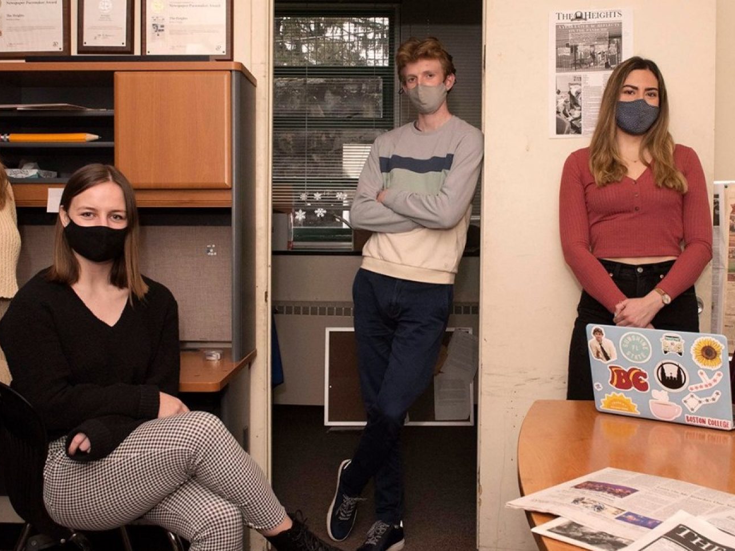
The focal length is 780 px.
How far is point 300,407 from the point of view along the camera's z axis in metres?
5.08

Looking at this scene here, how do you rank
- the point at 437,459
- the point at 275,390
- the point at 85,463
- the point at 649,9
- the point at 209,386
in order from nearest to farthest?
the point at 85,463
the point at 209,386
the point at 649,9
the point at 437,459
the point at 275,390

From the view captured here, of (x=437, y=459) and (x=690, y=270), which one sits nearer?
(x=690, y=270)

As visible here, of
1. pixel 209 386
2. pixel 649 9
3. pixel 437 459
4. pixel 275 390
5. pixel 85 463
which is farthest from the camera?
pixel 275 390

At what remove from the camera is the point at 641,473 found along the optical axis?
132 centimetres

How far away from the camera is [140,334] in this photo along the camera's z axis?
213 cm

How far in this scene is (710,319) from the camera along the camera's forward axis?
2.78 m

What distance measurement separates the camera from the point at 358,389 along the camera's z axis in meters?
4.28

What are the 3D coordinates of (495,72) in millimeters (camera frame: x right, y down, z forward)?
(455, -720, 2770)

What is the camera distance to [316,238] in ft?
16.7

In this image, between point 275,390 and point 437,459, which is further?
point 275,390

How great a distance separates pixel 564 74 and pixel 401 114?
2584 millimetres

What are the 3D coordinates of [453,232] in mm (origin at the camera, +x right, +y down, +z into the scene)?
(297, -148, 2694)

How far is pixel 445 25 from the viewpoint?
531cm

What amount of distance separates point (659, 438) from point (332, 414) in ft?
9.48

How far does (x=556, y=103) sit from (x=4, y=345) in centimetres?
193

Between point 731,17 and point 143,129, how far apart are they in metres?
2.16

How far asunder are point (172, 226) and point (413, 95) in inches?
39.5

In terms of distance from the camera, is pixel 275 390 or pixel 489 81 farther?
pixel 275 390

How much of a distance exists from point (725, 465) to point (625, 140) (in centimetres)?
137

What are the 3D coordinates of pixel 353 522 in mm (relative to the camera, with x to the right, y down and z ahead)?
(-54, 935, 2953)

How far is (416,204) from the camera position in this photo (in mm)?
2572

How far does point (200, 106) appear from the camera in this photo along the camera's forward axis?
250cm
